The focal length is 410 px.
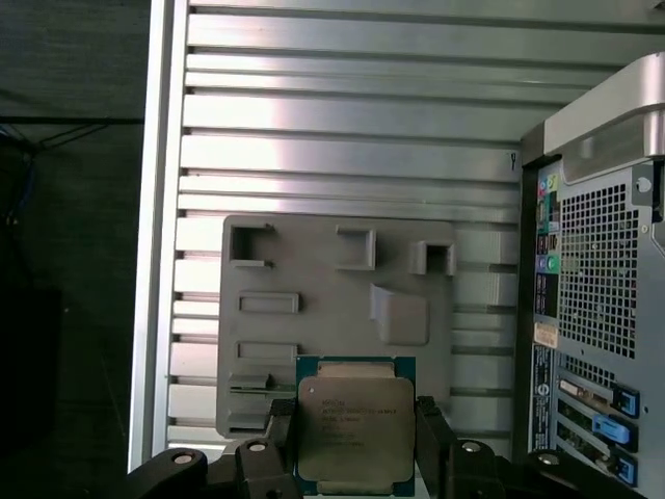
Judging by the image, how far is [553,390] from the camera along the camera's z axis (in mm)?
371

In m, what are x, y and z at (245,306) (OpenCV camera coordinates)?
(-0.077, 0.048, 0.377)

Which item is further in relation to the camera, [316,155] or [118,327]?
[118,327]

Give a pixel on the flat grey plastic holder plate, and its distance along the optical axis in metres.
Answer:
(334,312), 0.386 metres

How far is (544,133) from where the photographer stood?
13.36 inches

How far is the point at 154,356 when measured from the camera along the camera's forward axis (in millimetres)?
397

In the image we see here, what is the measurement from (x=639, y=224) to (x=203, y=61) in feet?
1.264

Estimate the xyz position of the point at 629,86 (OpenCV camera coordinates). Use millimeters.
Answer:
(177, -99, 241)

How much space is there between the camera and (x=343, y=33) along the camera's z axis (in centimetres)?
39.8

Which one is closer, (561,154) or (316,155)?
(561,154)

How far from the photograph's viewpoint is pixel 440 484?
0.371 feet

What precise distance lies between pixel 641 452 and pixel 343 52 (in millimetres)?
389

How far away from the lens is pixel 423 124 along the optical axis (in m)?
0.396

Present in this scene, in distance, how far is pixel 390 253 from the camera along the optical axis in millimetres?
388

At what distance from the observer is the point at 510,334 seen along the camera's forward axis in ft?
1.289

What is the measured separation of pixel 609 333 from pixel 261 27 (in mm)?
394

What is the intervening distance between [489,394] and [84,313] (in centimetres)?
123.0

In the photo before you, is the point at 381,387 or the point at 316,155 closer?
the point at 381,387
